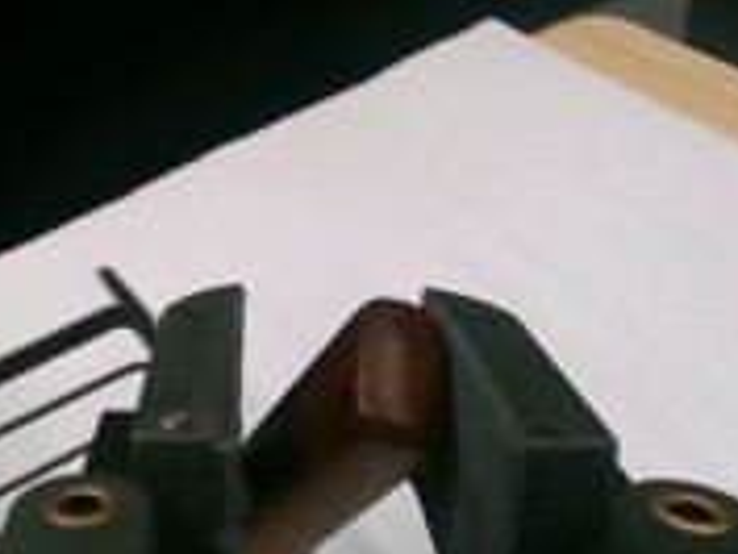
> Depth of the spot at column 227, row 272 from the viewer?
15.1 inches.
> quick q: the spot at column 581, row 81 farther from cam than the spot at column 235, row 247? Yes or no?
Yes.
> What's the distance between the spot at column 544, row 93 and the spot at column 385, row 114?
3.1 inches.
> Find the depth of the spot at column 677, row 27.
59.6 inches.
> Tell me the distance from the camera to the spot at column 644, row 256.
14.7 inches.
> The spot at column 544, row 93: less than 12 inches from camera? Yes or no?
No.
> In this picture, how far from the camera is the spot at column 385, row 114?
18.1 inches.
